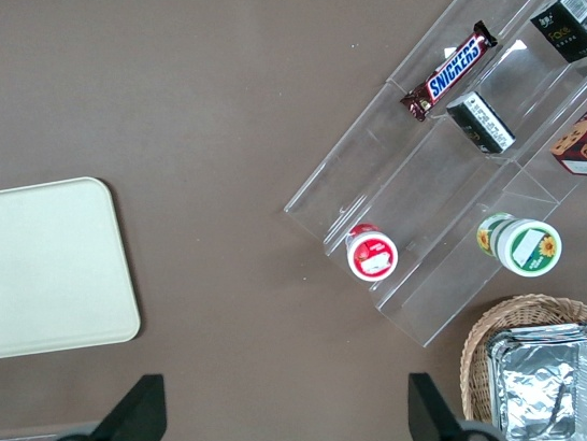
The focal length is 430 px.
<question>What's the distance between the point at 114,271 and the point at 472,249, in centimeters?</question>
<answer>51</answer>
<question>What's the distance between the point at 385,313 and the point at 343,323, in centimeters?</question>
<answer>6</answer>
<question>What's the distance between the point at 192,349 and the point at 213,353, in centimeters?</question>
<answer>3</answer>
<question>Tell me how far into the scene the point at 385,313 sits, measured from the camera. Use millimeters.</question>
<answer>618</answer>
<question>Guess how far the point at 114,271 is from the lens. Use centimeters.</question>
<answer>64</answer>
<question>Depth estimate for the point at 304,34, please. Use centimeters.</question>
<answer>57</answer>
